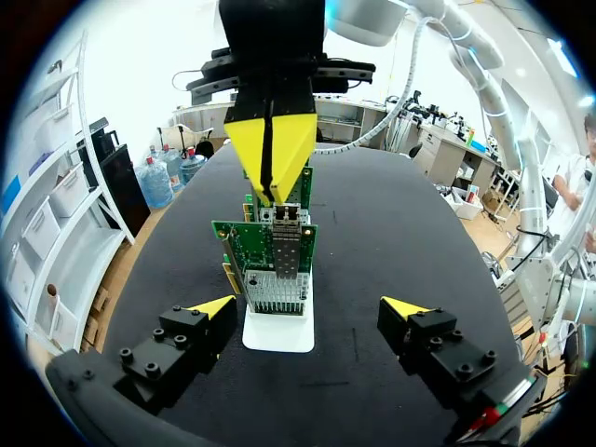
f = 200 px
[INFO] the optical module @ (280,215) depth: 0.11 m.
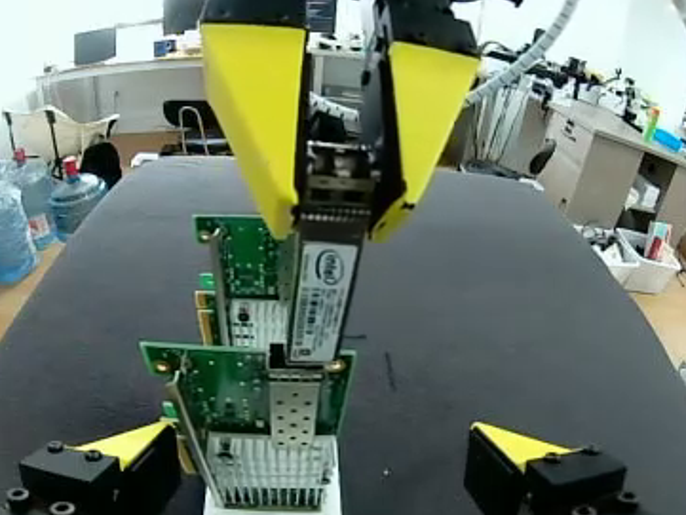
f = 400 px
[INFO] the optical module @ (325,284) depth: 0.10 m.
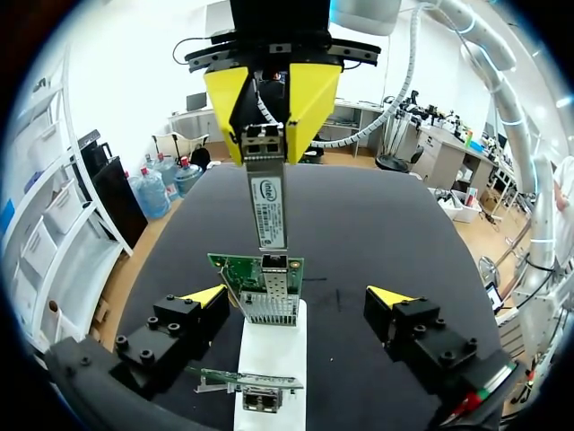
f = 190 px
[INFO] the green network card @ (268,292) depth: 0.13 m.
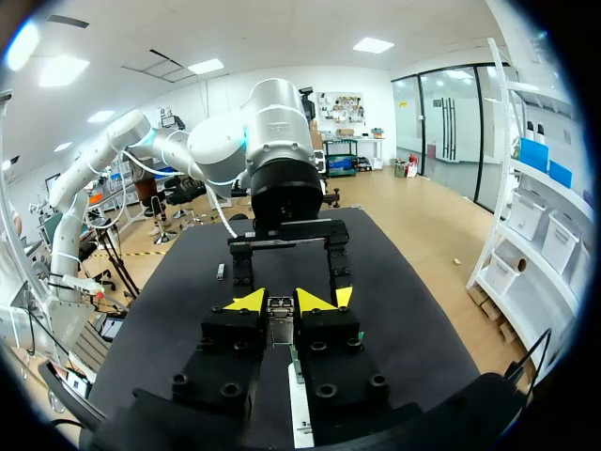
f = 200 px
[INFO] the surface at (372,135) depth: 3.87 m.
